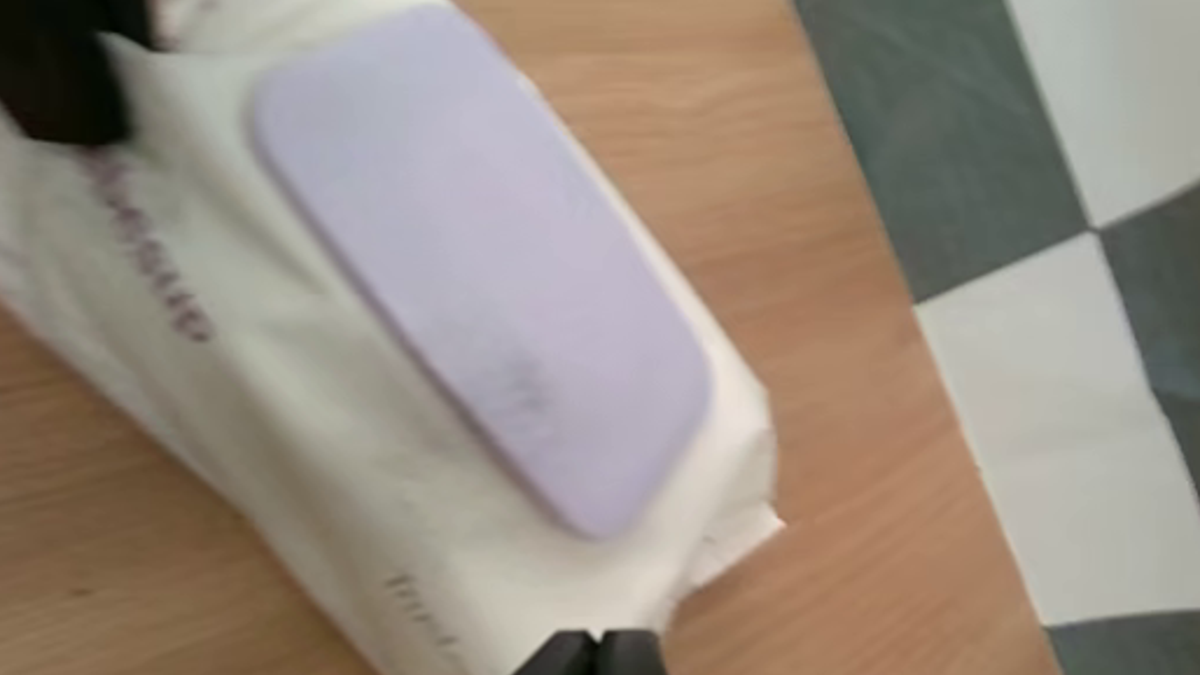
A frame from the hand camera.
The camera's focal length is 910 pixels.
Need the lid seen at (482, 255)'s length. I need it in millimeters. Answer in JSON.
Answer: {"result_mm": 116}
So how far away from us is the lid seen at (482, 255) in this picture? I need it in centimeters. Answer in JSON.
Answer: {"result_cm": 19.4}
